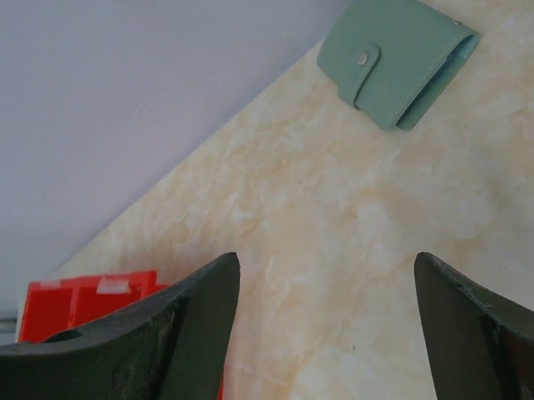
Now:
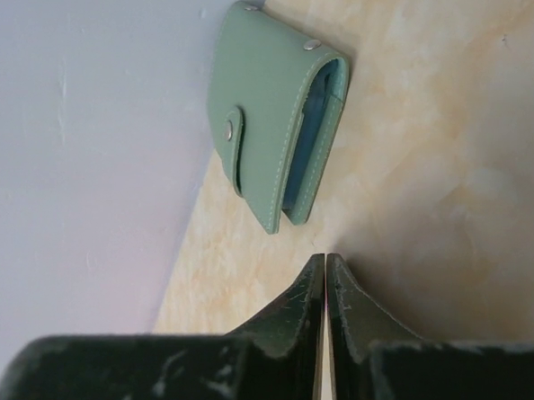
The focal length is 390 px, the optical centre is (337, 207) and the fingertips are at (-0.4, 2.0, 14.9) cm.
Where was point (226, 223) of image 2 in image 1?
[300, 112]
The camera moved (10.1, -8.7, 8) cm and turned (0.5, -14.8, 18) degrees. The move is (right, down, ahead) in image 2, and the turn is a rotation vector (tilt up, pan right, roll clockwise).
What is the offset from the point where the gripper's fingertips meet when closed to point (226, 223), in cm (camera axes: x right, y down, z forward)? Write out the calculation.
Match in image 1: (300, 112)
Lens distortion: small
Corrected for the turn = (300, 112) rotated by (-0.5, 14.8, -18) degrees = (373, 116)
Parallax in x = 373 - 226 = 147 px
Pixels from centre = 373 - 337 = 36 px
Depth = (focal length · move right - pixels from centre · move ahead) / parallax = (390 · 10.1 - 36 · 8) / 147 = (3939 - 288) / 147 = 3651 / 147 = 24.8 cm
Right of the camera = (x - centre x) · depth / focal length = (226 - 337) · 24.8 / 390 = -7.1 cm
Down from the camera = (y - centre y) · depth / focal length = (223 - 207) · 24.8 / 390 = 1.0 cm
Offset = (right, down, depth) - fingertips = (-7.1, 1.0, 24.8) - (-0.4, 2.0, 14.9) = (-6.7, -1.0, 9.9) cm
Would closing now pinch that exact spot? no
